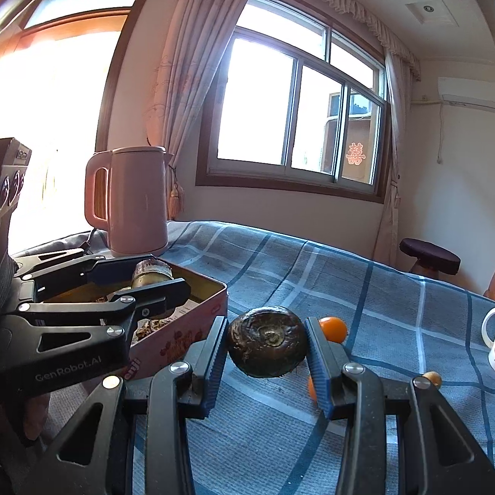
1. Which way, rightward or leftward in the camera's view, must the kettle be slid to knock into the small fruit at (334, 329)?
a) leftward b) rightward
b
2. A graduated filter darkens the photo progressively toward its bottom edge. Which of the kettle or the small fruit at (334, 329) gets darkened more?
a) the kettle b) the small fruit
b
3. Would the kettle be cut away before the middle if you cropped the photo bit by bit from its right side?
a) yes b) no
b
4. If the gripper is at the image centre, which way, left or right, must it move in the image to reach the small fruit at (334, 329)?
a) left b) right
b
